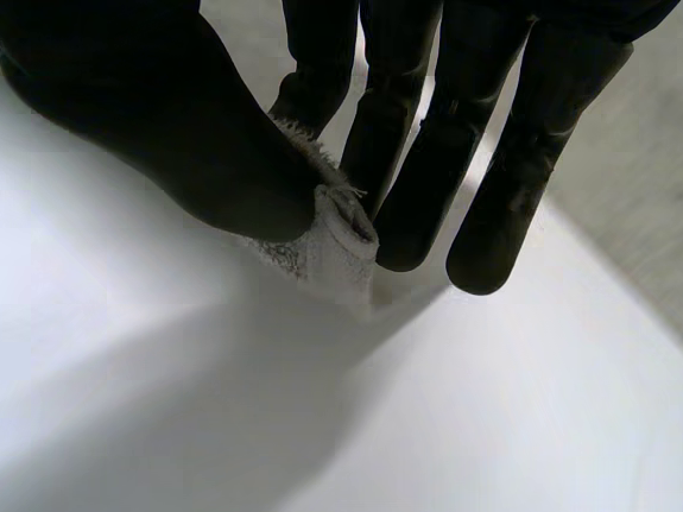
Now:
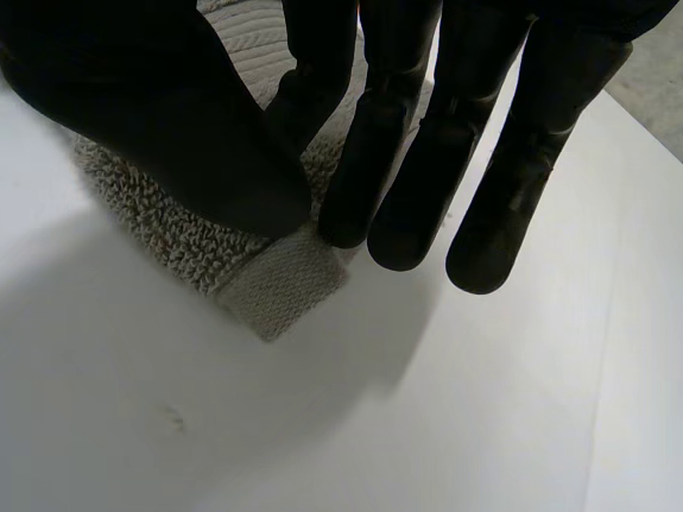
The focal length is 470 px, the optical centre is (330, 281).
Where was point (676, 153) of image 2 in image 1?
out of view
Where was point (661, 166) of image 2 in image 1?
out of view
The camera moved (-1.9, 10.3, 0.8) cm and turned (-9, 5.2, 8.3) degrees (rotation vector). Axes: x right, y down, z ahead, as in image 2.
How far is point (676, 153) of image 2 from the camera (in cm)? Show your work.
Match in image 1: out of view, so can't triangulate
Depth by eye ≈ 57.3 cm
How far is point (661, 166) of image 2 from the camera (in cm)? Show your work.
Match in image 1: out of view, so can't triangulate
Depth by eye ≈ 49.2 cm
